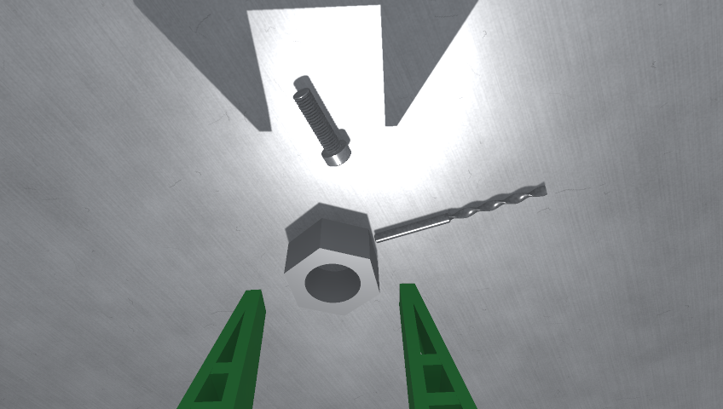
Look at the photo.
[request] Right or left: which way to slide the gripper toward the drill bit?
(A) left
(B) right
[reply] (B) right
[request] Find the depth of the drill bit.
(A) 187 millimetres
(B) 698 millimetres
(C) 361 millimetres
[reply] (A) 187 millimetres
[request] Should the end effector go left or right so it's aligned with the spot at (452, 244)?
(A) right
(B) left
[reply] (A) right
